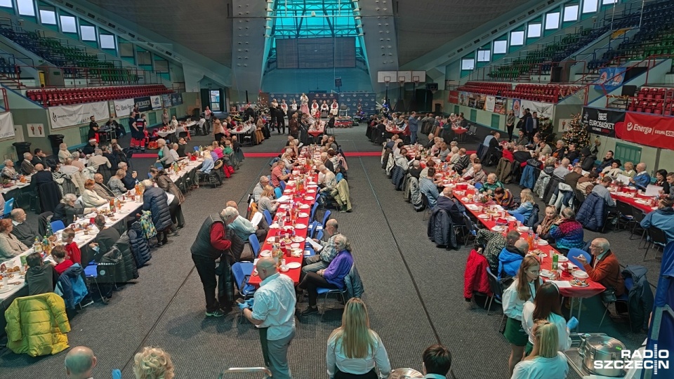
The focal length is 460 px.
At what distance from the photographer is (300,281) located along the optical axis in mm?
6770

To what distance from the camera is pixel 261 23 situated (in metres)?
27.3

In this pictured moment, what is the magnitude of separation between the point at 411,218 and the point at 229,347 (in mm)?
6021

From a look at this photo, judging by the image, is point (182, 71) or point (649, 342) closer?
point (649, 342)

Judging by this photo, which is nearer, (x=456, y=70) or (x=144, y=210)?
(x=144, y=210)

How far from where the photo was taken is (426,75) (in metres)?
35.3

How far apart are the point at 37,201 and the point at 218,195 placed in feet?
14.3

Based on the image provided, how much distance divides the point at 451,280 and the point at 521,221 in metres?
1.93

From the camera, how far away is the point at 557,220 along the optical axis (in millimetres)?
7816

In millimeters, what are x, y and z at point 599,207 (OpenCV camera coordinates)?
(5377, 366, 9469)

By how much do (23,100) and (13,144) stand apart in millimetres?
2257

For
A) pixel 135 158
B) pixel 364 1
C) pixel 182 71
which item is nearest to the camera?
pixel 135 158

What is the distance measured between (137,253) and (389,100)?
27.7m

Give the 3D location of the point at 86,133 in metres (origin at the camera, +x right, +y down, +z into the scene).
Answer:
(-11.01, -2.45, 20.31)

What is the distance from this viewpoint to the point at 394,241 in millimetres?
9445

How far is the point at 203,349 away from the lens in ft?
19.1

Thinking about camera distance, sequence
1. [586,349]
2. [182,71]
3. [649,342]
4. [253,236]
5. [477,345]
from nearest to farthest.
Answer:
[649,342], [586,349], [477,345], [253,236], [182,71]

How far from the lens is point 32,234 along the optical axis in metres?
8.26

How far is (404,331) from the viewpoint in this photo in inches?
243

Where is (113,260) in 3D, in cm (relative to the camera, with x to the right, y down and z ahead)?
(-338, 108, 701)

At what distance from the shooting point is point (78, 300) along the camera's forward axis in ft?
21.4

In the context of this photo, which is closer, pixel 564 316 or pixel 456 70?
pixel 564 316

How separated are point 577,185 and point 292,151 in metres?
7.84
